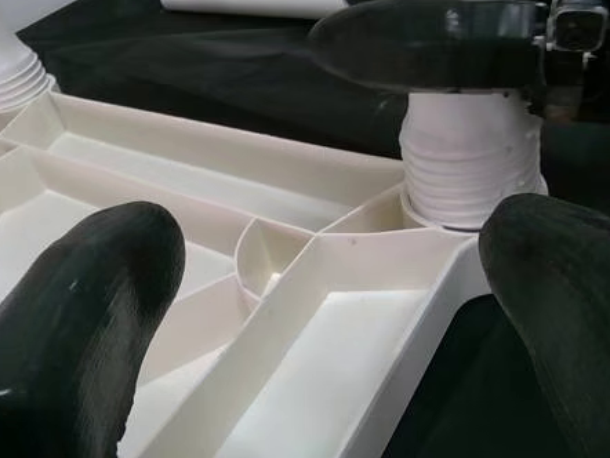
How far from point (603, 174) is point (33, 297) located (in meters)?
0.23

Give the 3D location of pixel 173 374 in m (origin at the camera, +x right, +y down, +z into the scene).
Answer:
(-0.046, 0.051, 0.199)

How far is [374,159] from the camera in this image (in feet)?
0.78

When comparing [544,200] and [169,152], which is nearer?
[544,200]

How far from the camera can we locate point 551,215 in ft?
0.28

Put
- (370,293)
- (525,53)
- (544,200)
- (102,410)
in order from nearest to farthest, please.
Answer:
1. (102,410)
2. (544,200)
3. (525,53)
4. (370,293)

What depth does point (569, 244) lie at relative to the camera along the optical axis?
0.254ft

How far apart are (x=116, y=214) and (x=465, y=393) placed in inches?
5.39

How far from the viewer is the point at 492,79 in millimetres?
169

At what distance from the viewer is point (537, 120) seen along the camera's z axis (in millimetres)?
197

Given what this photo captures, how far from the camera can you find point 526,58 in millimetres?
163

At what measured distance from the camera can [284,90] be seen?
339mm

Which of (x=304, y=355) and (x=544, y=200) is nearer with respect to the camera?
(x=544, y=200)

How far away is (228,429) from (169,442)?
0.77 inches

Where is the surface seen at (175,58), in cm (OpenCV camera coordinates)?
(-9.1, -12.0, 38.6)

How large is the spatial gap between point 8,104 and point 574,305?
341mm

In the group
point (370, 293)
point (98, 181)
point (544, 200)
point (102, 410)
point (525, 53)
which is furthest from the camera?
point (98, 181)

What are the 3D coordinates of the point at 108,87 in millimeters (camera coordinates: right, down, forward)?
(-134, -97, 374)

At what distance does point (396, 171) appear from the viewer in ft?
0.76

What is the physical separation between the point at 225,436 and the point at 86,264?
0.12 metres

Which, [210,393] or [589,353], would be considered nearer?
[589,353]

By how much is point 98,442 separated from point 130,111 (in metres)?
0.27

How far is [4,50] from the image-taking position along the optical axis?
1.074 ft
